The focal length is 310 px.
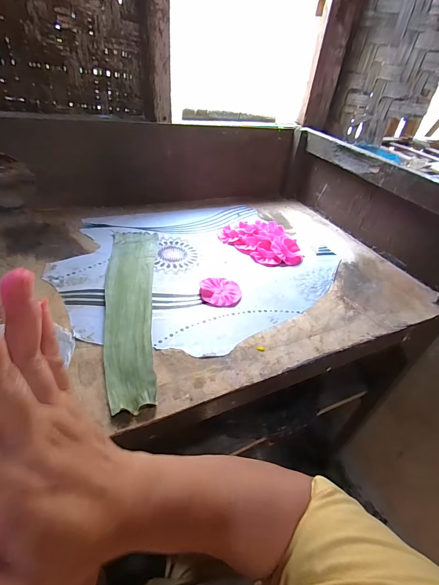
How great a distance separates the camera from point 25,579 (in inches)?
4.90

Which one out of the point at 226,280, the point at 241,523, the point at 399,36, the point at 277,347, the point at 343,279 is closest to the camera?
the point at 241,523

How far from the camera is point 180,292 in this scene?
518 millimetres

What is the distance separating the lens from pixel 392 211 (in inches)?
25.75

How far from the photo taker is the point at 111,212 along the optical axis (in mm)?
708

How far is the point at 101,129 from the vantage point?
66.1 cm

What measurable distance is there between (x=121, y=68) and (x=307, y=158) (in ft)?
1.641

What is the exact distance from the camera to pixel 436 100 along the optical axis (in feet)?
3.547

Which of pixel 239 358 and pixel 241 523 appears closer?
pixel 241 523

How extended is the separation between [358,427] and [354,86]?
3.089 feet

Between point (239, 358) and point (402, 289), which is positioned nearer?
point (239, 358)

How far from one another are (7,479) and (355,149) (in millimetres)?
782

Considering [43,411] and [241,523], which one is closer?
[43,411]

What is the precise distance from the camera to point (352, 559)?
0.202 meters

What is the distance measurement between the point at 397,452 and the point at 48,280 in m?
0.865

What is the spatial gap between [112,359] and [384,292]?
492mm

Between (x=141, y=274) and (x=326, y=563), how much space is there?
444mm

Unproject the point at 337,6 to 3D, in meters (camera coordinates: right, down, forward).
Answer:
(0.284, -0.690, 0.749)

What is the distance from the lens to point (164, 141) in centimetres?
74.6

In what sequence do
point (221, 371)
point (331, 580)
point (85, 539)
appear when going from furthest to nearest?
1. point (221, 371)
2. point (331, 580)
3. point (85, 539)

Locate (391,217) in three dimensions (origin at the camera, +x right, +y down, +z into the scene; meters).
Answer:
(0.365, -0.158, 0.658)

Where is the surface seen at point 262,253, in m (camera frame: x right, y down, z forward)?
(0.087, -0.079, 0.625)

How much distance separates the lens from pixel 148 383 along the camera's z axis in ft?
1.190
